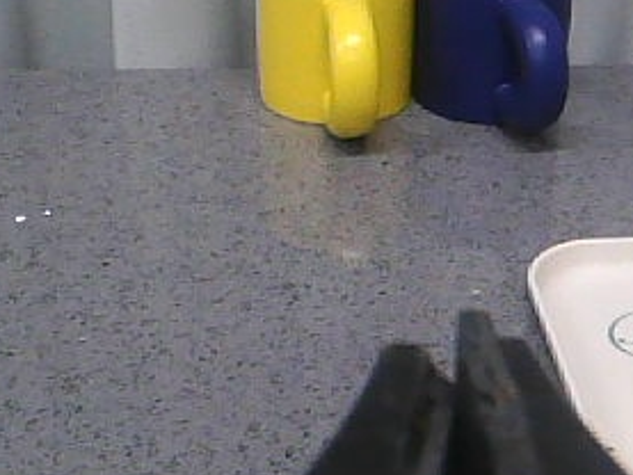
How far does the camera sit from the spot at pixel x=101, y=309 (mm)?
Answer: 465 millimetres.
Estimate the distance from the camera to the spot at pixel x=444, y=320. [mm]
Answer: Depth: 452 millimetres.
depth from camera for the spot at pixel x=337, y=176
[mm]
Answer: Somewhere near 566 millimetres.
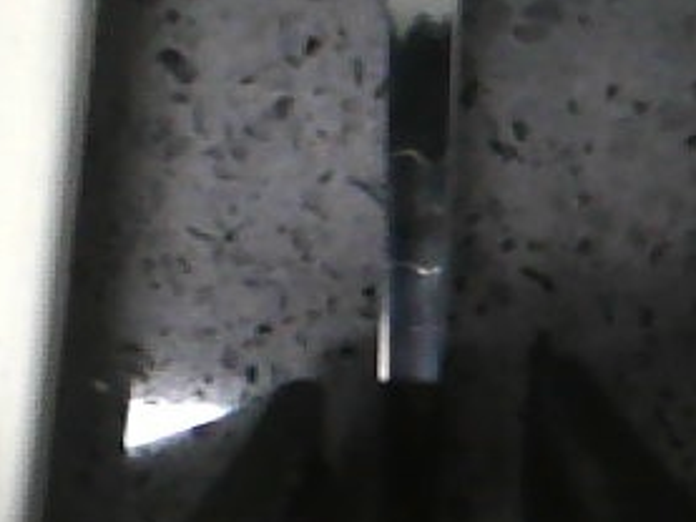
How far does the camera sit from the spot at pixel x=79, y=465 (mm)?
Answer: 134 millimetres.
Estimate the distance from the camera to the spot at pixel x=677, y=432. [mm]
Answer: Depth: 126 millimetres.
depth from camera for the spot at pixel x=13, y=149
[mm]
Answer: Somewhere near 130 millimetres.
